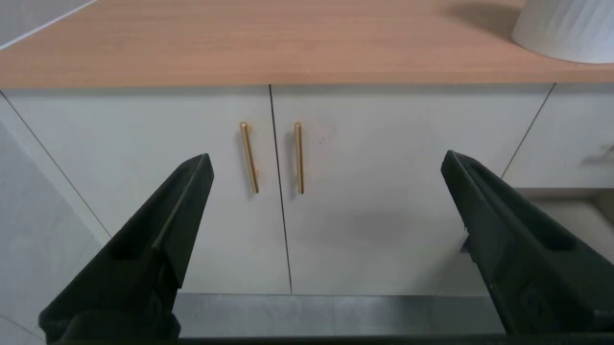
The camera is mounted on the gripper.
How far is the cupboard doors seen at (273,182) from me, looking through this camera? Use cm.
58.0
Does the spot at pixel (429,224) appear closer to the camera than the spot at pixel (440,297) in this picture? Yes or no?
Yes.
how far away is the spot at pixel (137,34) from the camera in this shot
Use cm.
52.9
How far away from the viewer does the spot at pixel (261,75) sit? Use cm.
41.5
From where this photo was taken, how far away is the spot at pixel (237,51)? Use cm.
46.8
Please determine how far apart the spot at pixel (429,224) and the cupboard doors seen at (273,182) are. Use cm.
35.1
